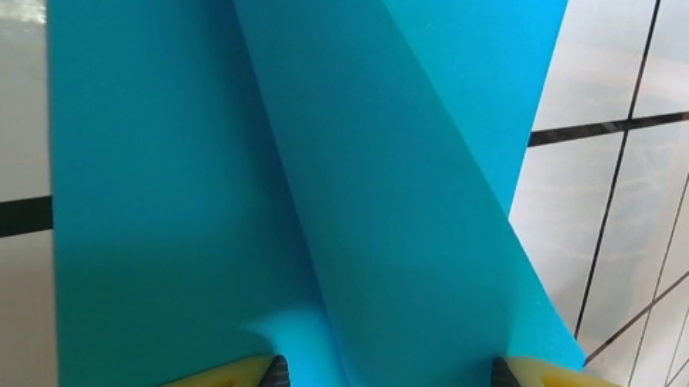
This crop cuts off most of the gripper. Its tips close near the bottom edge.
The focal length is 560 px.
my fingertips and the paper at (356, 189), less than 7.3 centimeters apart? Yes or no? yes
